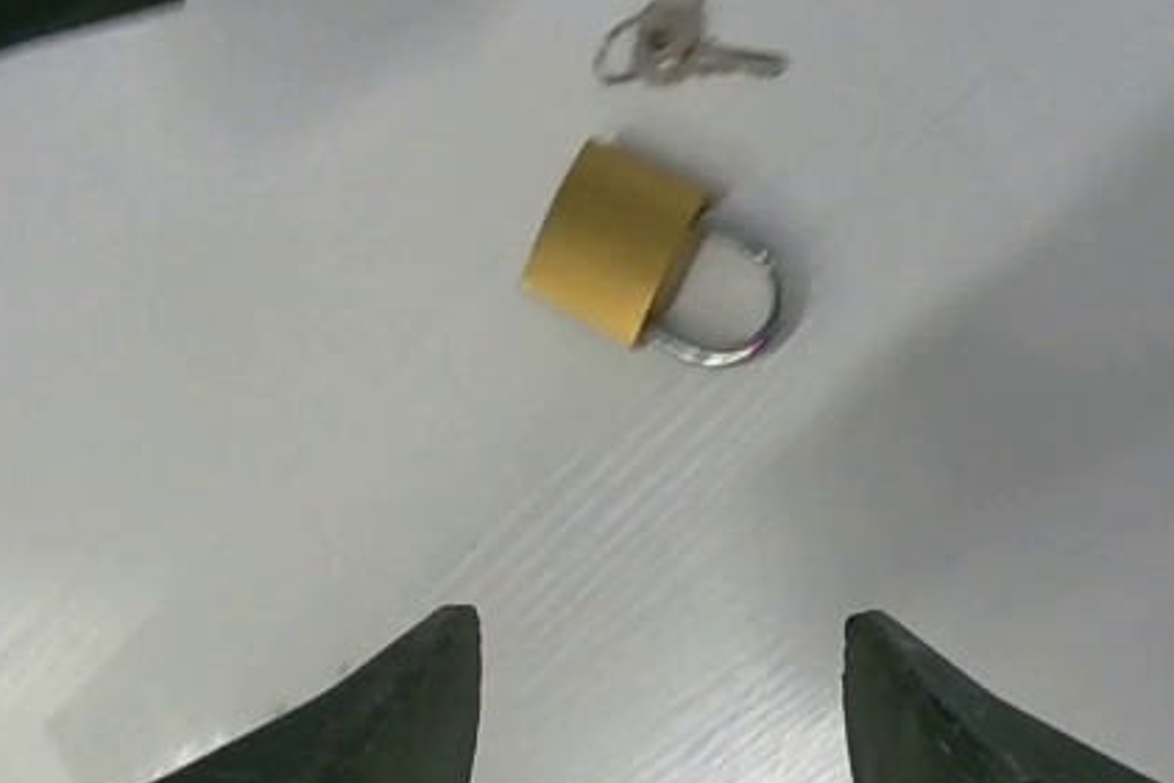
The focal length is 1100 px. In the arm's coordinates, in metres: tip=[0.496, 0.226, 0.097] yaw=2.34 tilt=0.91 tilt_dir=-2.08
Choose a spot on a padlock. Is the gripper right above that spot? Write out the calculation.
Padlock: pixel (614, 243)
Going straight down, the gripper lands at: (809, 583)
Gap right in the picture ≈ -0.040 m
Gap up in the picture ≈ 0.072 m
Picture right, in the arm's axes = (cos(yaw), sin(yaw)) = (cos(2.34), sin(2.34)) = (-0.696, 0.718)
Picture up, in the arm's axes = (-sin(yaw), cos(yaw)) = (-0.718, -0.696)
Move = gap right × picture right + gap up × picture up = -0.040 × (-0.696, 0.718) + 0.072 × (-0.718, -0.696) = (-0.024, -0.079) m
Target = tip + move = (0.496, 0.226) + (-0.024, -0.079) = (0.472, 0.147) m
Distance to move = √((-0.024)² + (-0.079)²) = 0.083 m
Lined up (within 0.02 m)? 0.083 ≥ 0.02, so no
